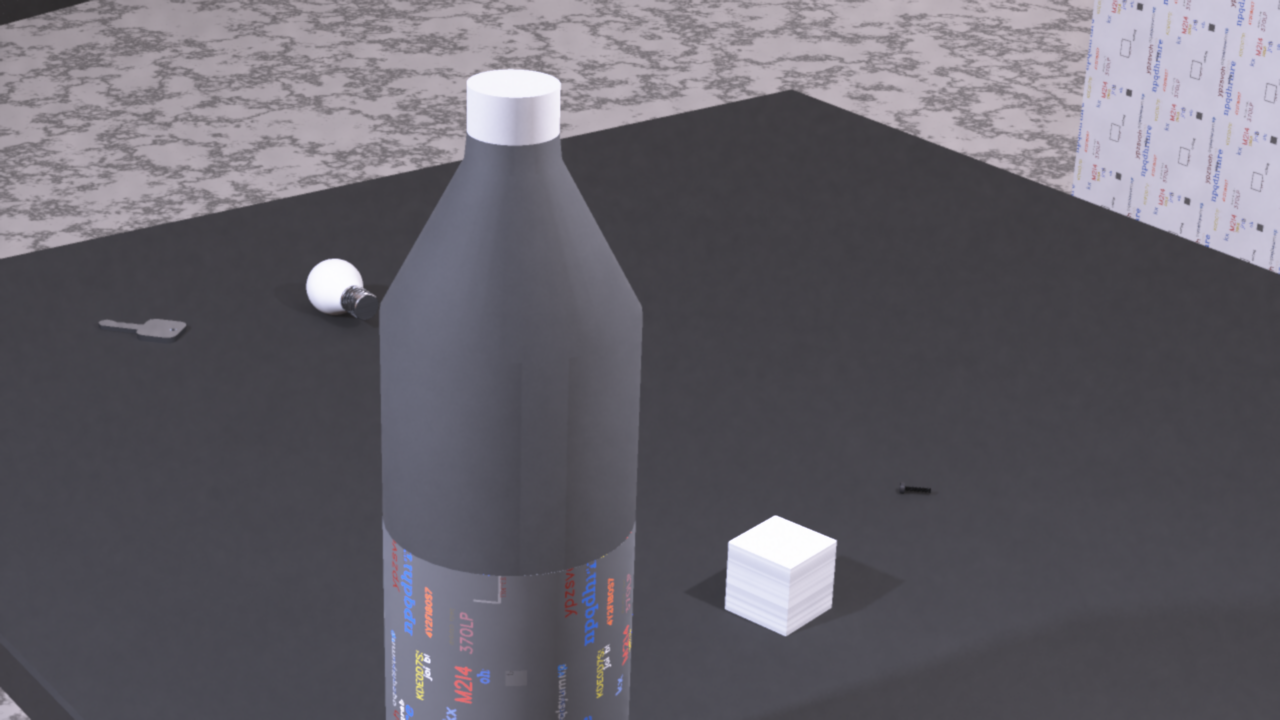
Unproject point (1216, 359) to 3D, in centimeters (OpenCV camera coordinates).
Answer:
(33.9, 0.0, 130.8)

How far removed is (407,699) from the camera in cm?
77.5

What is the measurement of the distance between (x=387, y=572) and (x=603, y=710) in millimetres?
90

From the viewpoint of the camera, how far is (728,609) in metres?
1.025

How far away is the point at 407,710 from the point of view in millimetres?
777

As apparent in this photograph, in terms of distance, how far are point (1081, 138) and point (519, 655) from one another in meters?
2.197

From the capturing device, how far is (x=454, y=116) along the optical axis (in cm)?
433.7

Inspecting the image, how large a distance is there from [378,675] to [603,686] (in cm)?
21.7

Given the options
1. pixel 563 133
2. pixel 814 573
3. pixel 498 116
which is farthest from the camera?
pixel 563 133

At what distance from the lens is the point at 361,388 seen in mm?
1233

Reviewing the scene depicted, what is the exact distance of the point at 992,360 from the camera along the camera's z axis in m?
1.296

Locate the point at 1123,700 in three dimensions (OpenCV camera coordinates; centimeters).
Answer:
(21.0, 14.8, 96.6)

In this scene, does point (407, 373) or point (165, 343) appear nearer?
point (407, 373)

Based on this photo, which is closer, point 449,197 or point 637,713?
point 449,197

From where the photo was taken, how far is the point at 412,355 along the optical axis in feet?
2.353

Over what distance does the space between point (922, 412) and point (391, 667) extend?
514 millimetres

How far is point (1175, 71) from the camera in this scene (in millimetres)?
2685
